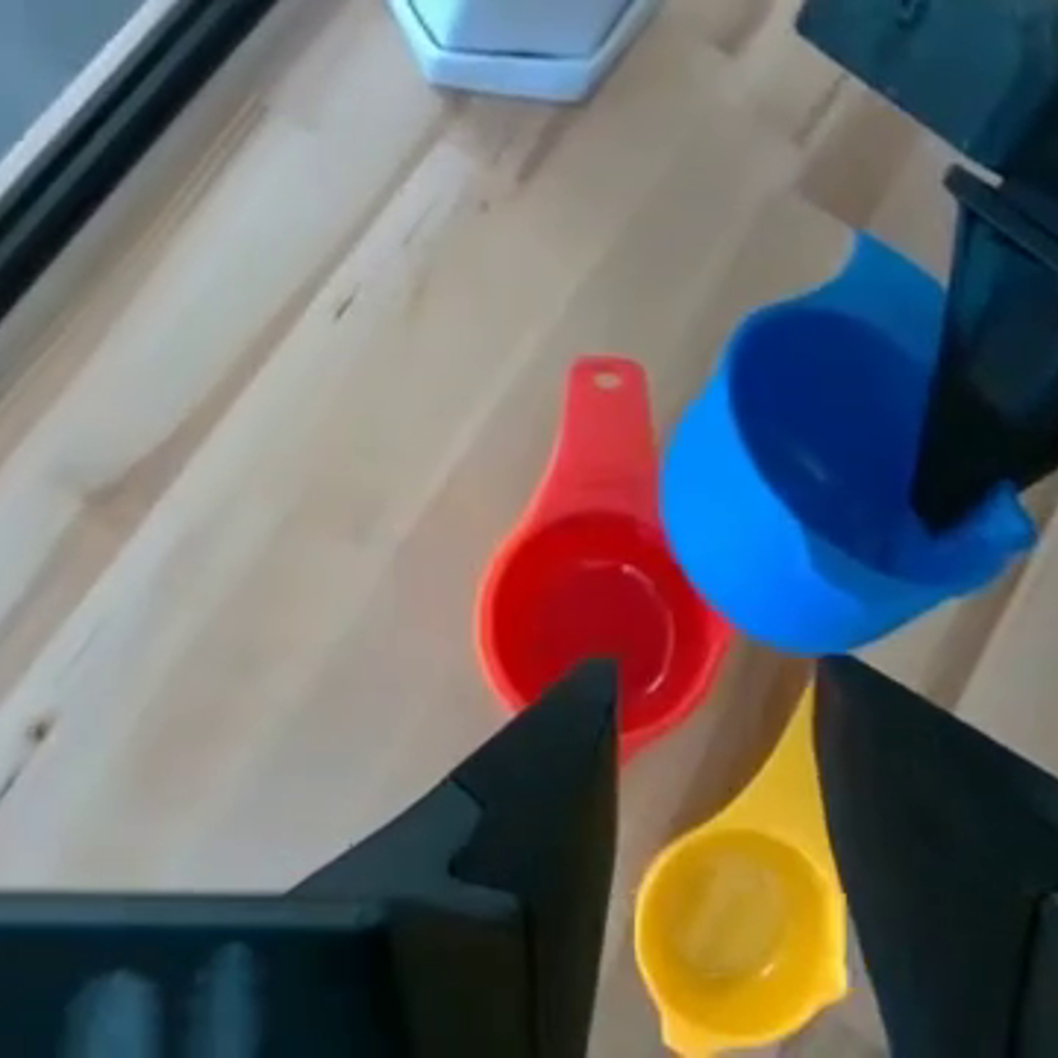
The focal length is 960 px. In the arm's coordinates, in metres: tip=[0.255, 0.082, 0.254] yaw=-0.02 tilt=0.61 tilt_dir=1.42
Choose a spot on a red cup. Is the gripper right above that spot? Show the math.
Red cup: at (586, 592)
Where the gripper would land: (610, 761)
Gap right in the picture ≈ -0.010 m
Gap up in the picture ≈ 0.063 m
Picture right, in the arm's axes = (cos(yaw), sin(yaw)) = (cos(-0.02), sin(-0.02)) = (1.000, -0.020)
Picture up, in the arm's axes = (-sin(yaw), cos(yaw)) = (0.020, 1.000)
Move = gap right × picture right + gap up × picture up = -0.010 × (1.000, -0.020) + 0.063 × (0.020, 1.000) = (-0.009, 0.063) m
Goal = tip + move = (0.255, 0.082) + (-0.009, 0.063) = (0.246, 0.145) m
Length of the move = √((-0.009)² + 0.063²) = 0.064 m
Lined up (within 0.02 m)? 0.064 ≥ 0.02, so no
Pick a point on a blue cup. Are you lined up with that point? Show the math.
Blue cup: at (806, 553)
Where the gripper would land: (610, 761)
Gap right in the picture ≈ 0.027 m
Gap up in the picture ≈ 0.034 m
Picture right, in the arm's axes = (cos(yaw), sin(yaw)) = (cos(-0.02), sin(-0.02)) = (1.000, -0.020)
Picture up, in the arm's axes = (-sin(yaw), cos(yaw)) = (0.020, 1.000)
Move = gap right × picture right + gap up × picture up = 0.027 × (1.000, -0.020) + 0.034 × (0.020, 1.000) = (0.028, 0.033) m
Goal = tip + move = (0.255, 0.082) + (0.028, 0.033) = (0.283, 0.115) m
Length of the move = √(0.028² + 0.033²) = 0.043 m
Lined up (within 0.02 m)? 0.043 ≥ 0.02, so no
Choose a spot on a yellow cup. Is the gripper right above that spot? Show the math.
Yellow cup: at (742, 894)
Where the gripper would land: (610, 761)
Gap right in the picture ≈ 0.050 m
Gap up in the picture ≈ -0.048 m
Picture right, in the arm's axes = (cos(yaw), sin(yaw)) = (cos(-0.02), sin(-0.02)) = (1.000, -0.020)
Picture up, in the arm's axes = (-sin(yaw), cos(yaw)) = (0.020, 1.000)
Move = gap right × picture right + gap up × picture up = 0.050 × (1.000, -0.020) + (-0.048) × (0.020, 1.000) = (0.049, -0.049) m
Goal = tip + move = (0.255, 0.082) + (0.049, -0.049) = (0.304, 0.033) m
Length of the move = √(0.049² + (-0.049)²) = 0.069 m
Lined up (within 0.02 m)? 0.069 ≥ 0.02, so no
